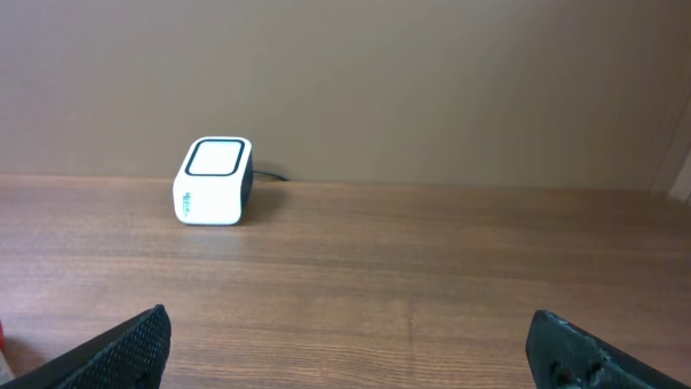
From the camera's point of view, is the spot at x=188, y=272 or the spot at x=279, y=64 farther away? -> spot at x=279, y=64
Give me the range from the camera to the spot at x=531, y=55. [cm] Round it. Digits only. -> 56
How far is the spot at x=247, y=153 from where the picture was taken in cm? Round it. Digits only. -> 53
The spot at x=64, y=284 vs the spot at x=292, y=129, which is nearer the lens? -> spot at x=64, y=284
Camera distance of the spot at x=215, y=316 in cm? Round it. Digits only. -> 35
